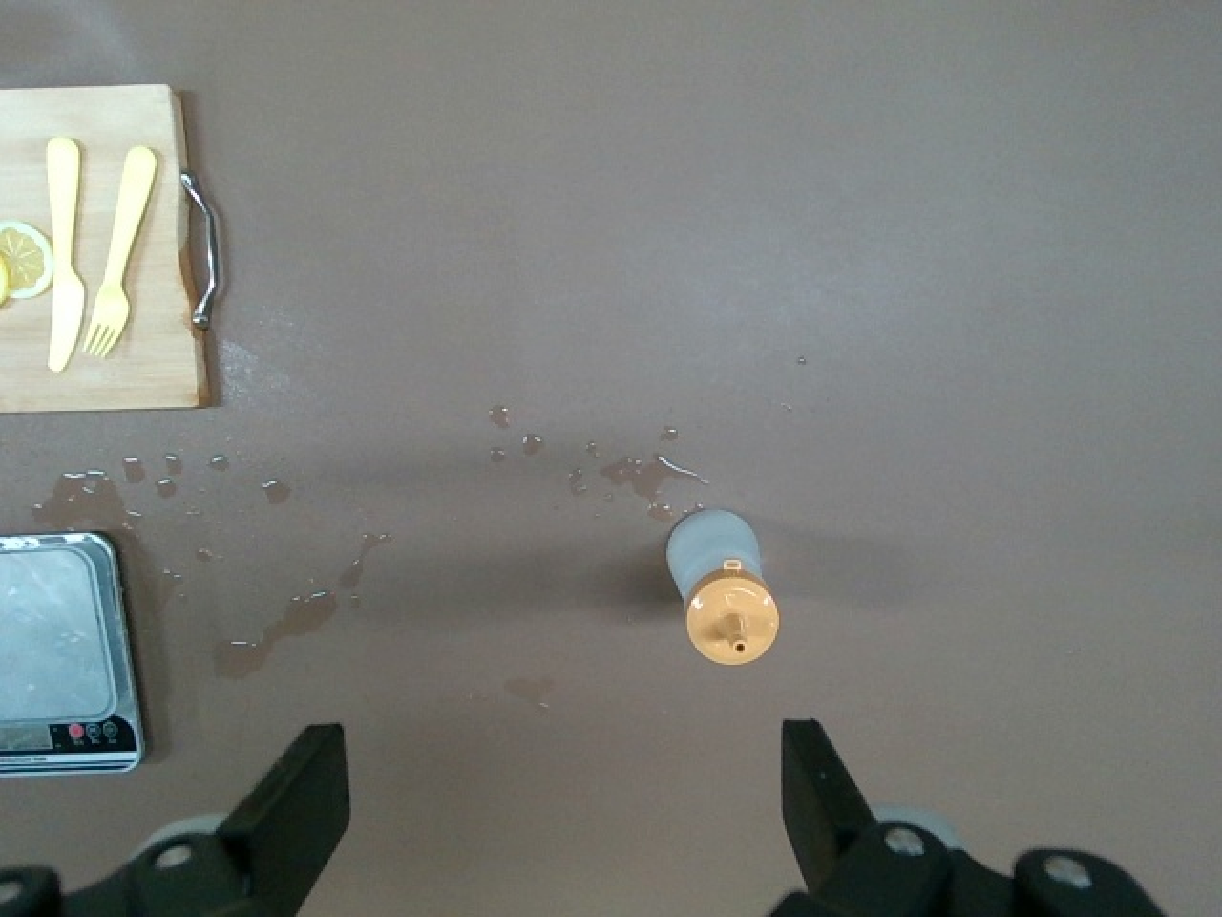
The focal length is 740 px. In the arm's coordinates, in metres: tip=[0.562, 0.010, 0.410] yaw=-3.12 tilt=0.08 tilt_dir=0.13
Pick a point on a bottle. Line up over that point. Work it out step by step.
Bottle: at (711, 549)
Where the gripper would land: (637, 471)
Error right in the image ≈ 0.051 m
Error up in the image ≈ -0.038 m
Image right, in the arm's axes = (cos(yaw), sin(yaw)) = (cos(-3.12), sin(-3.12)) = (-1.000, -0.022)
Image up, in the arm's axes = (-sin(yaw), cos(yaw)) = (0.022, -1.000)
Move = error right * image right + error up * image up = 0.051 * (-1.000, -0.022) + (-0.038) * (0.022, -1.000) = (-0.052, 0.037) m
New position = tip + move = (0.562, 0.010) + (-0.052, 0.037) = (0.510, 0.047) m
Distance to move = sqrt((-0.052)^2 + 0.037^2) = 0.064 m
Already lined up (within 0.02 m)? 0.064 >= 0.02, so no
